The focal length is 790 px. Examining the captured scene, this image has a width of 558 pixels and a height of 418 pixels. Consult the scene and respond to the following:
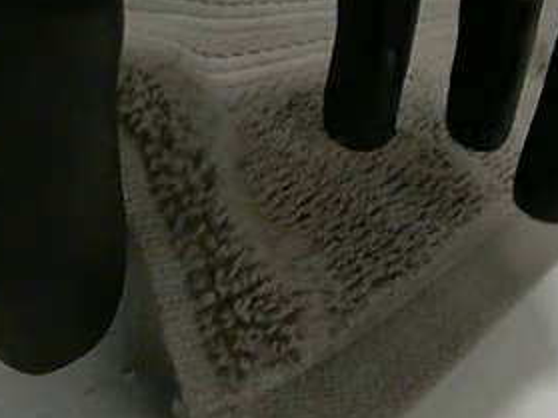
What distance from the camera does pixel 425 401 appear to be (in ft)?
0.452

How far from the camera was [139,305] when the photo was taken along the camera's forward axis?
12.4 centimetres

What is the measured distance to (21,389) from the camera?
0.107m

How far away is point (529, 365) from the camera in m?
0.158
